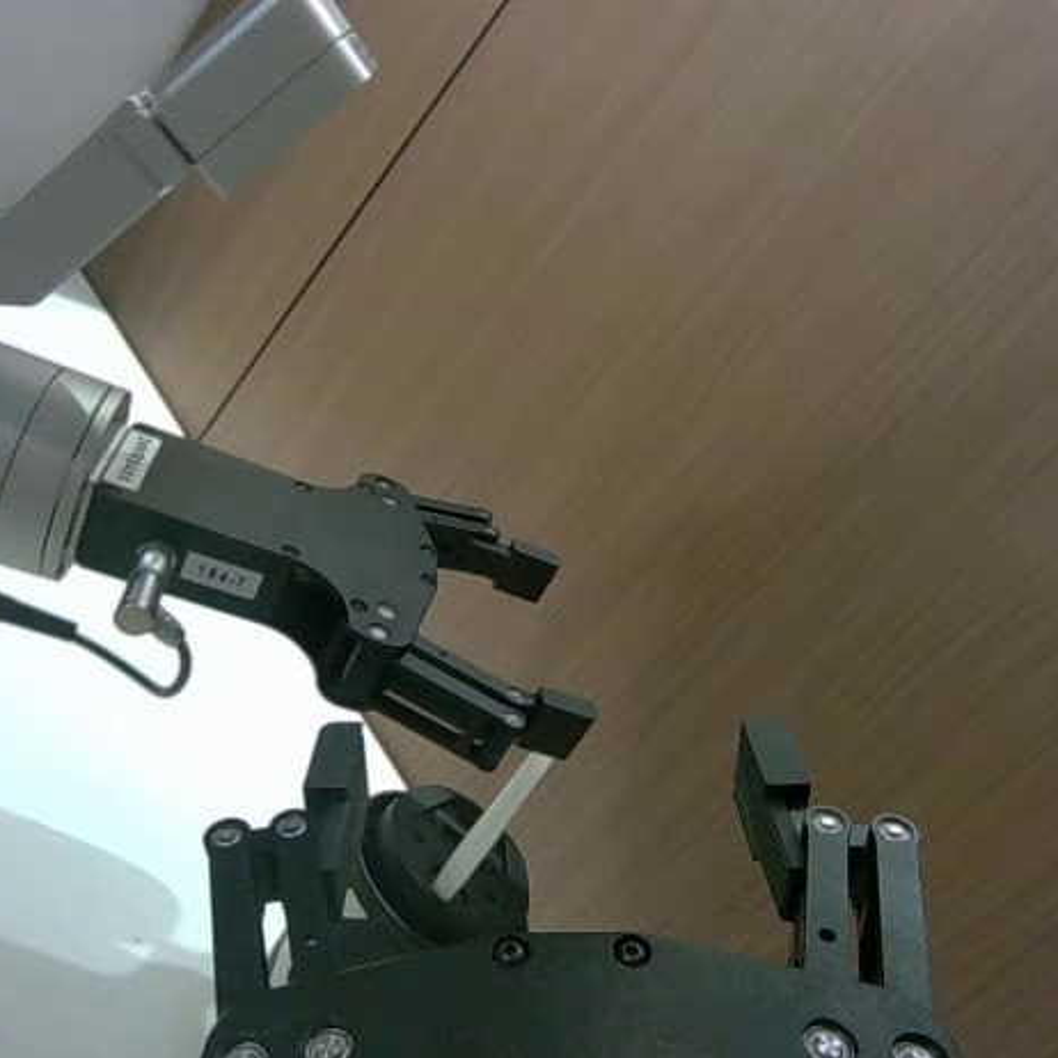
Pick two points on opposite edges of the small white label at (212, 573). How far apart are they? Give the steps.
True size ≈ 2.1 cm
Opposite edges: (183, 564), (260, 588)
Size in pixels = √((260 - 183)² + (588 - 564)²) = 81 px
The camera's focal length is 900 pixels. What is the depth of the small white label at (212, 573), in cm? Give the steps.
Distance = focal length × true size / size in pixels = 900 × 2.1 / 81 = 23.3 cm
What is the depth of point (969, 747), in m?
0.41
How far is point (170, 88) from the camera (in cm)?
18.4
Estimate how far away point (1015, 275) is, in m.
0.43
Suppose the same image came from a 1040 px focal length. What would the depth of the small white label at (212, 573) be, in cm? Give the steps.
Distance = focal length × true size / size in pixels = 1040 × 2.1 / 81 = 27.0 cm
